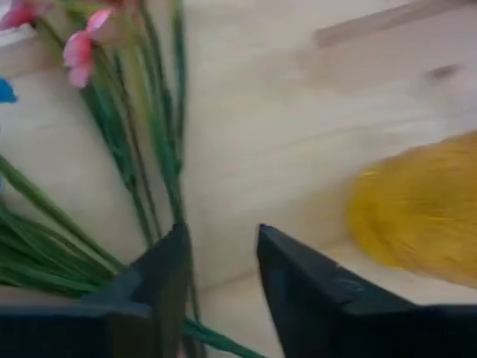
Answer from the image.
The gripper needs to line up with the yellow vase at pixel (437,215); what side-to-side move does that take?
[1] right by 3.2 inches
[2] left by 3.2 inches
1
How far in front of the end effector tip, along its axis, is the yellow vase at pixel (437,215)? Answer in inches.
0.5 inches
